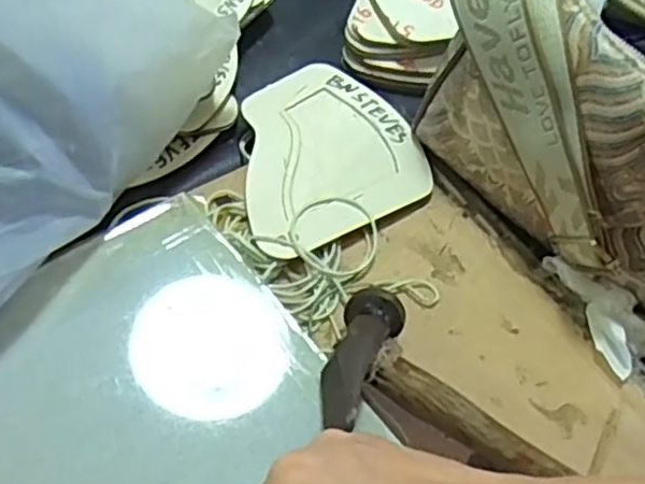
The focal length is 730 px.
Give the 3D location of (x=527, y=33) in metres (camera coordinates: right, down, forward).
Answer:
(0.100, -0.102, 0.354)

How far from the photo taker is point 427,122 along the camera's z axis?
1.415 feet

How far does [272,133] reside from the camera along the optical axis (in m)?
0.436

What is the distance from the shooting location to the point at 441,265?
410 millimetres

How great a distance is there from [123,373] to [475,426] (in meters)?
0.161

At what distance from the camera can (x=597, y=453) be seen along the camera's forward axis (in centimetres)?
36.1

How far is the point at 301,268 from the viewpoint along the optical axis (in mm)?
388

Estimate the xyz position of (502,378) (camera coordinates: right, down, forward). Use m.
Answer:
(0.094, 0.071, 0.378)

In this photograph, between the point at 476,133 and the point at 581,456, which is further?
the point at 476,133

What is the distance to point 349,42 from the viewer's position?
1.614ft

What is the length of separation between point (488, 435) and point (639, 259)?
0.136 m

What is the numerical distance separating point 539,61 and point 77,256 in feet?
0.803

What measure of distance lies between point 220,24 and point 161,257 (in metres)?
0.139

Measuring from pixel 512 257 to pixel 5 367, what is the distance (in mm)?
271

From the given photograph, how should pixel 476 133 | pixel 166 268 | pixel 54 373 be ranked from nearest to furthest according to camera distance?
pixel 54 373 → pixel 166 268 → pixel 476 133

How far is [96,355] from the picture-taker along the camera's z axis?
32.6cm

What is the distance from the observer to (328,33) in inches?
20.78

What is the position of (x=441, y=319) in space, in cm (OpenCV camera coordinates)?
(6.4, 4.2, 39.2)

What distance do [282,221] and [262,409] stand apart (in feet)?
0.362

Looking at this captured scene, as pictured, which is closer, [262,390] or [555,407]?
[262,390]

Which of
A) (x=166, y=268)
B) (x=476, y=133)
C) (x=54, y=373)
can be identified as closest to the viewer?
(x=54, y=373)

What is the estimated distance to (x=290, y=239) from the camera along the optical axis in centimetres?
38.8
